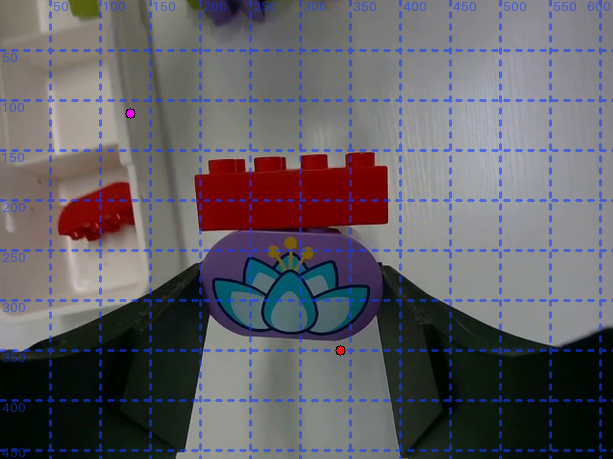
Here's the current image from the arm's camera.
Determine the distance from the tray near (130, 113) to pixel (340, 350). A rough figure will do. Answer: I get 203 mm.
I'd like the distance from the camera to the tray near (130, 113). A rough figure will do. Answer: 232 mm.
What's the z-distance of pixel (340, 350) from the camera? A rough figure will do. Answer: It's about 254 mm away.
